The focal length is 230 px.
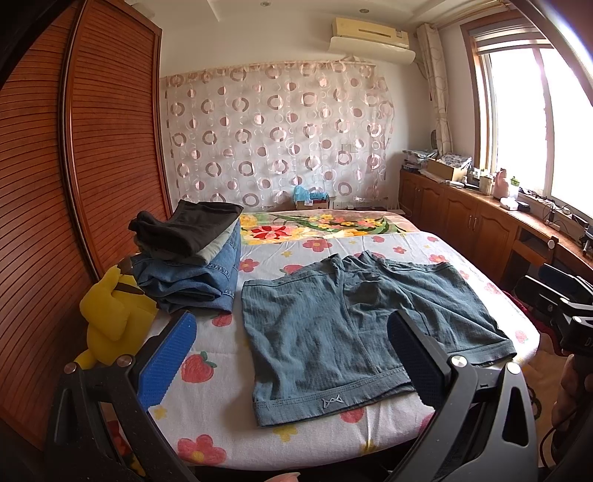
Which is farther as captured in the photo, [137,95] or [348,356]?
[137,95]

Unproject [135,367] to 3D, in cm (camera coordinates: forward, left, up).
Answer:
(6.0, 5.6, -4.2)

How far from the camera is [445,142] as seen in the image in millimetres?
1559

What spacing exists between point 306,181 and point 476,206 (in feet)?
4.70

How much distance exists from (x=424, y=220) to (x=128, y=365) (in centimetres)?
205.3

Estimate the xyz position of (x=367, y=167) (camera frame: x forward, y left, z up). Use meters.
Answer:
(1.952, -0.714, 0.767)

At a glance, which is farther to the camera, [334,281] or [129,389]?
[334,281]

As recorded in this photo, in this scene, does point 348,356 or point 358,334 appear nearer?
point 348,356

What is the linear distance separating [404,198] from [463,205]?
793 mm

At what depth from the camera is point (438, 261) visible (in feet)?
1.41

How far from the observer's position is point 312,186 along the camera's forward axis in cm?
202.7

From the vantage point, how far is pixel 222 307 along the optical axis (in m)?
0.32

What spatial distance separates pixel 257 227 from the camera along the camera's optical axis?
1.30m

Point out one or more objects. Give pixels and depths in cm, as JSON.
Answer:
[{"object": "bed", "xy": [222, 419], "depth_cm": 18.3}]

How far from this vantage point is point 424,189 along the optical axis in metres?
1.63

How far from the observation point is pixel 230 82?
5.116 ft

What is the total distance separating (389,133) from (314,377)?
2.20 metres

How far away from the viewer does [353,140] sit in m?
1.84
